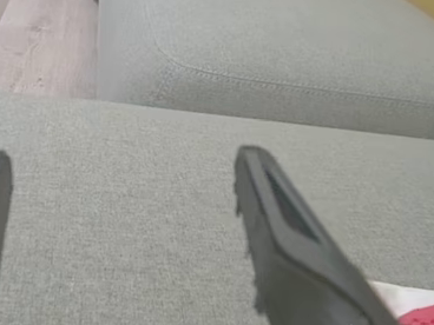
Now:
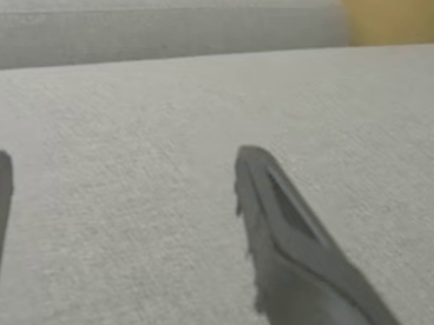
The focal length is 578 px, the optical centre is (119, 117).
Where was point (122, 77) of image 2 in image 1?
[346, 137]
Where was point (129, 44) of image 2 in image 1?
[341, 120]
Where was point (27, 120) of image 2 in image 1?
[279, 151]
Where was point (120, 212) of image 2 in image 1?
[348, 217]
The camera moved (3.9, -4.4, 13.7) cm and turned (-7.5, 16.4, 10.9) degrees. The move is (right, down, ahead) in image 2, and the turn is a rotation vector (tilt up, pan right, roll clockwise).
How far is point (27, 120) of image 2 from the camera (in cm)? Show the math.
Match in image 1: (279, 151)
Lens distortion: small
Corrected for the turn = (279, 151) rotated by (7.5, -16.4, -10.9) degrees = (107, 61)
Shift in x = 107 - 27 = 80 px
Pixels from centre = 107 - 119 = -12 px
Depth = (focal length × move right - pixels from centre × move ahead) / shift = (578 × 3.9 - (-12) × 13.7) / 80 = (2254.2 - (-164.4)) / 80 = 2418.6 / 80 = 30.2 cm
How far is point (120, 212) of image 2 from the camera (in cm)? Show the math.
Match in image 1: (348, 217)
Lens distortion: small
Corrected for the turn = (348, 217) rotated by (7.5, -16.4, -10.9) degrees = (178, 110)
Shift in y = 110 - 212 = -102 px
Pixels from centre = 110 - 117 = -7 px
Depth = (focal length × move down - pixels from centre × move ahead) / shift = (578 × (-4.4) - (-7) × 13.7) / (-102) = (-2543.2 - (-95.9)) / (-102) = -2447.3 / (-102) = 24.0 cm
